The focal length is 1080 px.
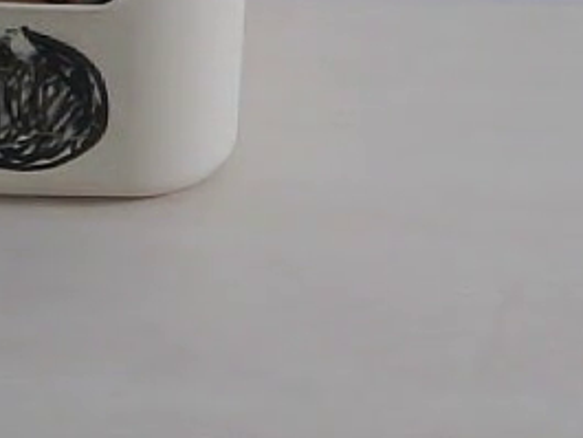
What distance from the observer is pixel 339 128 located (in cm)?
54.7

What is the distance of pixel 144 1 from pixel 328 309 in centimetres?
13.8

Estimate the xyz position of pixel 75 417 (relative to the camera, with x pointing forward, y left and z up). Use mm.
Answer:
(370, 73, -67)

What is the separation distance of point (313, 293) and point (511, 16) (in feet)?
1.035

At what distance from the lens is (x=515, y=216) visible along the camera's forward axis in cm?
48.4

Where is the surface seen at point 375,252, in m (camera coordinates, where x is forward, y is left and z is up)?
(0.458, -0.035, -0.014)

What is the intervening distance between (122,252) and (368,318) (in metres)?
0.107

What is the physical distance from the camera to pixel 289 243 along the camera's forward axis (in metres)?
0.462

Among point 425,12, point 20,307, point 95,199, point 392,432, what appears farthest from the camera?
point 425,12

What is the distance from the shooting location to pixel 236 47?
476 millimetres

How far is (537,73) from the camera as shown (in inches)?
24.00

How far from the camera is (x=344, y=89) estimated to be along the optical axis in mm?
584

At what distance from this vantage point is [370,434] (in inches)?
14.46

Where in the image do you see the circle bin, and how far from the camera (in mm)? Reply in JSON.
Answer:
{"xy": [196, 53], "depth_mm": 449}

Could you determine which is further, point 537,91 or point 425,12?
point 425,12

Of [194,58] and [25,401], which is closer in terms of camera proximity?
[25,401]

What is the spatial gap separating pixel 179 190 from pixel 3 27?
0.354 ft

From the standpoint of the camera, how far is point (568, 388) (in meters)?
0.390
